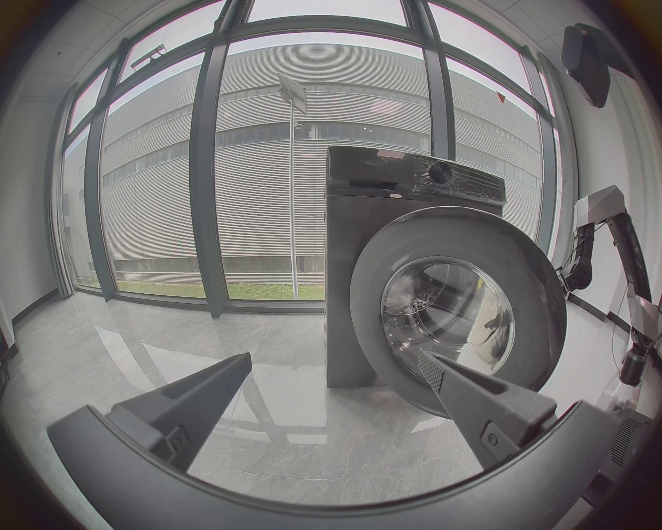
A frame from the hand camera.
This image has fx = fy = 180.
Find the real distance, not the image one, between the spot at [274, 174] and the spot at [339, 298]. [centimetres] Approximately 85.2 centimetres.
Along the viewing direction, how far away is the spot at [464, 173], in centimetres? I'd estimate 39.3 centimetres.
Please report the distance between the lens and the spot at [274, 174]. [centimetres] Somewhere near 95.6 centimetres.
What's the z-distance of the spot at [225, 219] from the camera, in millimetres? Roughly 1018 millimetres.
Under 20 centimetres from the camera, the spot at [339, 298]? No.
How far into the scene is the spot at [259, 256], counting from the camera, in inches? Its depth is about 43.5 inches.
